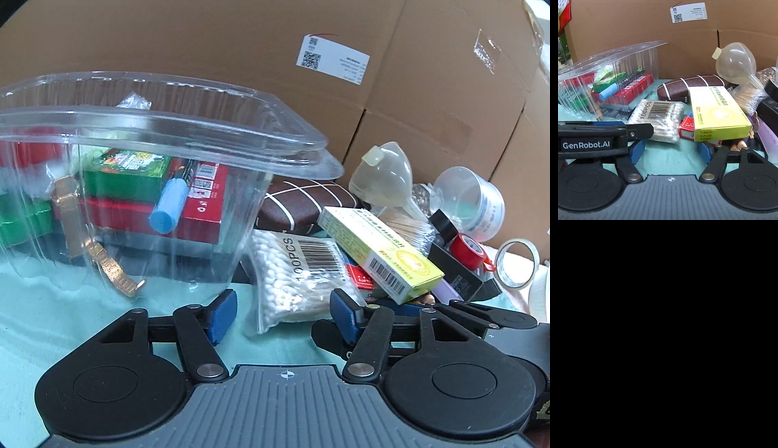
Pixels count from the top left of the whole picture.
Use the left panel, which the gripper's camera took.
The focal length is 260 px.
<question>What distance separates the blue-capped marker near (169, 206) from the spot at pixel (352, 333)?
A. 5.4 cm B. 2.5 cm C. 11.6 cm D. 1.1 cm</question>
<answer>C</answer>
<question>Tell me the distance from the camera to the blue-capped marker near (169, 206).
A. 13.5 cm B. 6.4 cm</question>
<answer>A</answer>
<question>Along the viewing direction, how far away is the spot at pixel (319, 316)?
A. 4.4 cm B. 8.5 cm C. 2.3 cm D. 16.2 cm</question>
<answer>D</answer>
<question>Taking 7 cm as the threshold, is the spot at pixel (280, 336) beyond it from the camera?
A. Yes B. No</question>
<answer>A</answer>
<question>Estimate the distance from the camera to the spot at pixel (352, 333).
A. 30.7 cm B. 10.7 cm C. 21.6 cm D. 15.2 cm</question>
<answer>B</answer>
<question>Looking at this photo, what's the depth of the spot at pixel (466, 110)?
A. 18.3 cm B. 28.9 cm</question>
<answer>B</answer>
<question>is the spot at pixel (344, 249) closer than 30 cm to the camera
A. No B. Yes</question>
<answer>B</answer>
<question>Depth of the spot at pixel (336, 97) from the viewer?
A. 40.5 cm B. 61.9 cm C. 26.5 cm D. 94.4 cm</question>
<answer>C</answer>
